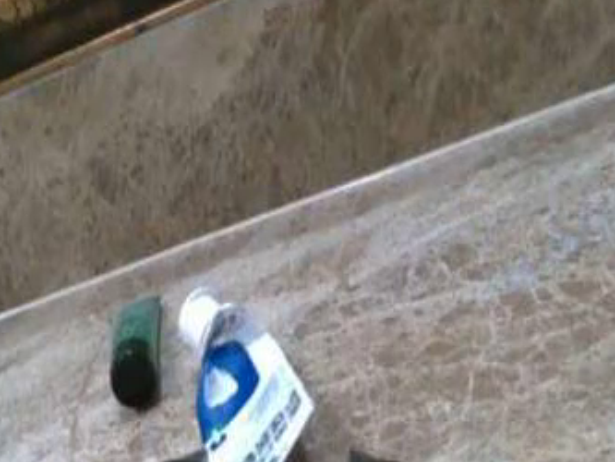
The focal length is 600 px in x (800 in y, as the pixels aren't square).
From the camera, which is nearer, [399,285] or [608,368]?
[608,368]

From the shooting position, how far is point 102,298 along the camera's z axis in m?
0.434

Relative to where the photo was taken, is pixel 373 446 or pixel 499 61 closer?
pixel 373 446

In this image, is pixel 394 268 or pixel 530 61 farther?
pixel 530 61

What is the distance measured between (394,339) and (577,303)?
0.080 m

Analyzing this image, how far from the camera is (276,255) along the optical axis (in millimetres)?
403

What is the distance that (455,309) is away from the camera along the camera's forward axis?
0.982 ft

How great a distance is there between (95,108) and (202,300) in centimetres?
18.5

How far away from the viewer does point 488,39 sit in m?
0.437

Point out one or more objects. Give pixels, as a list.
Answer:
- tube [246, 413]

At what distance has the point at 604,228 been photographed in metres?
0.315

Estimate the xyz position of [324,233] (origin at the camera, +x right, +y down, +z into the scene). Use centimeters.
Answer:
(1.0, 0.2, 40.9)

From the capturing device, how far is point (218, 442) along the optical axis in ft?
0.856

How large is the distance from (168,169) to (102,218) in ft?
0.202

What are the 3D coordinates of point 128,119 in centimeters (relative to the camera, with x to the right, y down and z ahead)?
(-13.2, -6.1, 43.8)

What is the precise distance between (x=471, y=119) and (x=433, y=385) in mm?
229

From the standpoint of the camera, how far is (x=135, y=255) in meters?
0.464

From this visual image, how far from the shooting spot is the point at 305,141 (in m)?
0.448
